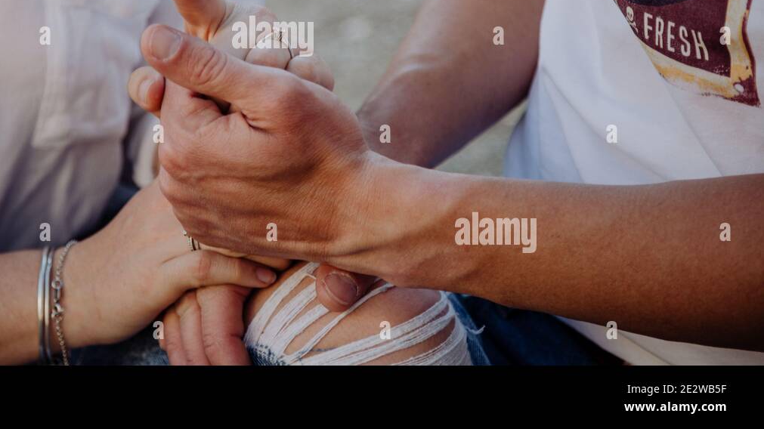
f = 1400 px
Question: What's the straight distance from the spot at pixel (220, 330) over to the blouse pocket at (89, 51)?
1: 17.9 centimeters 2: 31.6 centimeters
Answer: 1

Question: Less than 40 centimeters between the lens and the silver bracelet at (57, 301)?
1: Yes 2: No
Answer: 2

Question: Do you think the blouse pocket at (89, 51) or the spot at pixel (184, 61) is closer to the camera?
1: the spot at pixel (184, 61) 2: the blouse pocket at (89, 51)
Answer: 1

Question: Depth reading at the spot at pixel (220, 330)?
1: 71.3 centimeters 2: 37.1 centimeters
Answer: 1

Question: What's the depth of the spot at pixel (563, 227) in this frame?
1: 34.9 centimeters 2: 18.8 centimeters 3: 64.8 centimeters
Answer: 3

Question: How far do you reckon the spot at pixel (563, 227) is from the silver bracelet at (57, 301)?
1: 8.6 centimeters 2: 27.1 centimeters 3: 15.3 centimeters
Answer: 2

